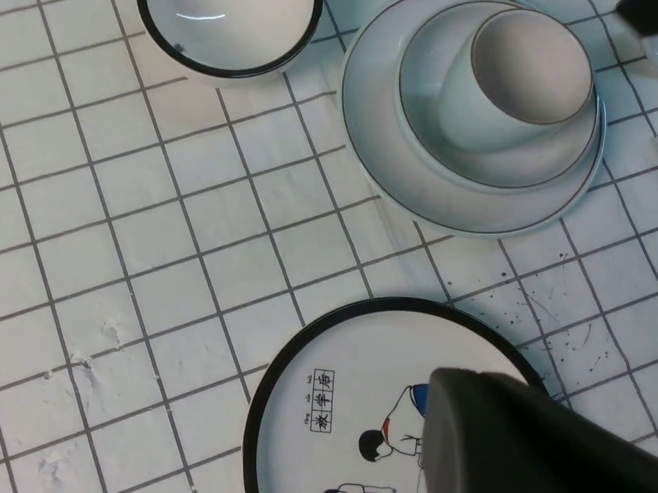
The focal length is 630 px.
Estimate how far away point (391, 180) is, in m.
0.409
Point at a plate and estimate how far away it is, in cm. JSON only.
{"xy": [337, 408], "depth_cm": 38.0}
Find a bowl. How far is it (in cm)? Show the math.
Location: (232, 35)
Endpoints: (152, 39), (310, 39)
Size in pixels = 310 - 152 = 158 px
Physical size ≈ 9.5 cm
Depth = focal length * physical size / size in pixels = 630 * 9.5 / 158 = 37.9 cm
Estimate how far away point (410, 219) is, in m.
0.420
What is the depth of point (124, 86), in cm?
42.1
